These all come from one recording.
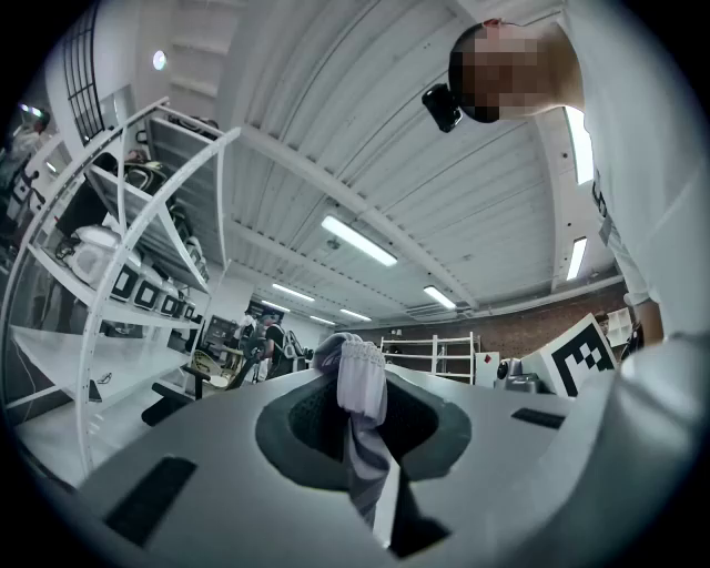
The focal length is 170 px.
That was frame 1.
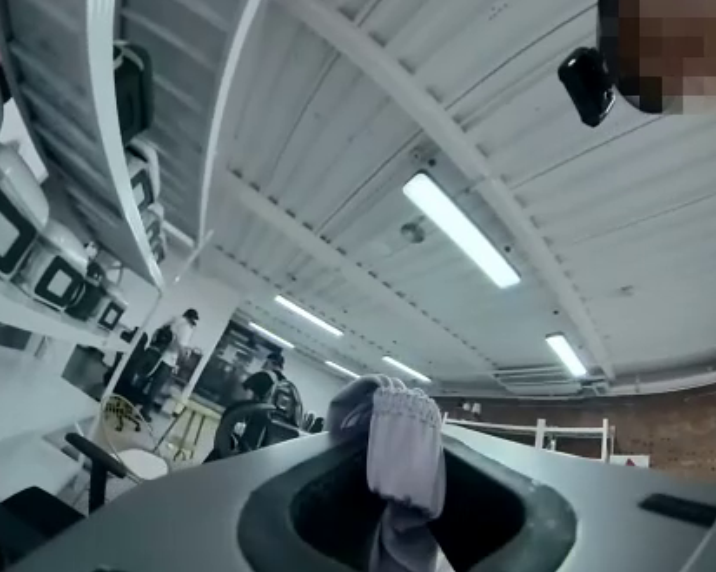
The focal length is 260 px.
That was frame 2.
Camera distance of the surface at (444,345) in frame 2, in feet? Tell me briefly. Maybe 12.9ft.
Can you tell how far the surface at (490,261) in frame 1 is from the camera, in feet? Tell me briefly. The surface at (490,261) in frame 1 sits about 7.9ft away.
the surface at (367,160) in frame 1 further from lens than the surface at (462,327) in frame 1 no
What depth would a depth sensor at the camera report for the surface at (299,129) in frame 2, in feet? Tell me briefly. Depth: 6.4ft.
